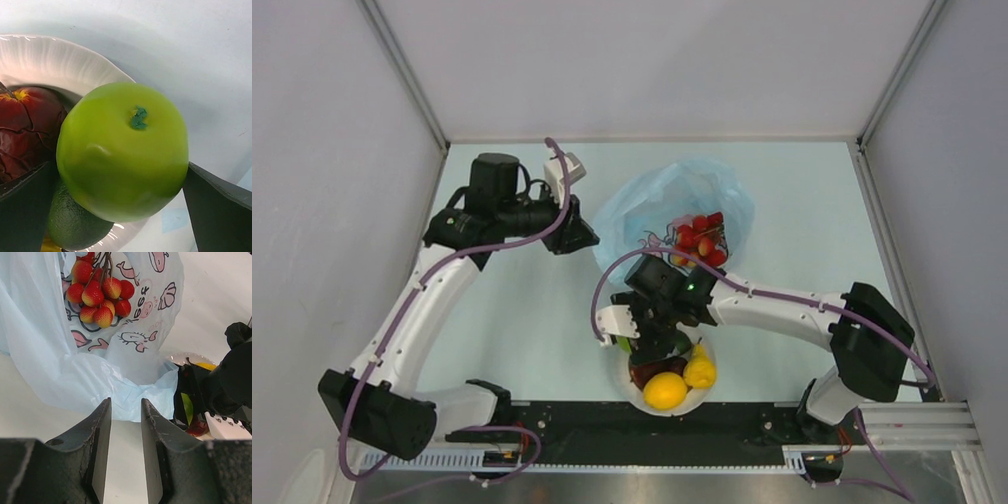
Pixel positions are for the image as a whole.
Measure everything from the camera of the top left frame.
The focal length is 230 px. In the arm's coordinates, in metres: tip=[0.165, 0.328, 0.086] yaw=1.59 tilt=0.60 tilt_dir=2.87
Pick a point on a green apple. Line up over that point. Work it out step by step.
Green apple: pixel (124, 149)
Where the gripper would land: (118, 165)
Gap right in the image ≈ -0.004 m
Gap up in the image ≈ 0.025 m
Image right, in the arm's axes = (cos(yaw), sin(yaw)) = (cos(1.59), sin(1.59)) = (-0.019, 1.000)
Image up, in the arm's axes = (-sin(yaw), cos(yaw)) = (-1.000, -0.019)
Move = gap right × image right + gap up × image up = -0.004 × (-0.019, 1.000) + 0.025 × (-1.000, -0.019) = (-0.025, -0.004) m
Goal = tip + move = (0.165, 0.328) + (-0.025, -0.004) = (0.140, 0.324) m
Distance to move = √((-0.025)² + (-0.004)²) = 0.025 m
Lined up to begin with (within 0.02 m)? 0.025 ≥ 0.02, so no
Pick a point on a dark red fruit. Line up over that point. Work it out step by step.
Dark red fruit: pixel (19, 135)
Where the gripper would land: (118, 165)
Gap right in the image ≈ -0.058 m
Gap up in the image ≈ 0.025 m
Image right, in the arm's axes = (cos(yaw), sin(yaw)) = (cos(1.59), sin(1.59)) = (-0.019, 1.000)
Image up, in the arm's axes = (-sin(yaw), cos(yaw)) = (-1.000, -0.019)
Move = gap right × image right + gap up × image up = -0.058 × (-0.019, 1.000) + 0.025 × (-1.000, -0.019) = (-0.024, -0.058) m
Goal = tip + move = (0.165, 0.328) + (-0.024, -0.058) = (0.141, 0.270) m
Distance to move = √((-0.024)² + (-0.058)²) = 0.063 m
Lined up to begin with (within 0.02 m)? 0.063 ≥ 0.02, so no
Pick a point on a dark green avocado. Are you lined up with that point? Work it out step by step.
Dark green avocado: pixel (75, 221)
Where the gripper would land: (118, 165)
Gap right in the image ≈ -0.031 m
Gap up in the image ≈ -0.037 m
Image right, in the arm's axes = (cos(yaw), sin(yaw)) = (cos(1.59), sin(1.59)) = (-0.019, 1.000)
Image up, in the arm's axes = (-sin(yaw), cos(yaw)) = (-1.000, -0.019)
Move = gap right × image right + gap up × image up = -0.031 × (-0.019, 1.000) + (-0.037) × (-1.000, -0.019) = (0.038, -0.030) m
Goal = tip + move = (0.165, 0.328) + (0.038, -0.030) = (0.203, 0.298) m
Distance to move = √(0.038² + (-0.030)²) = 0.048 m
Lined up (within 0.02 m)? 0.048 ≥ 0.02, so no
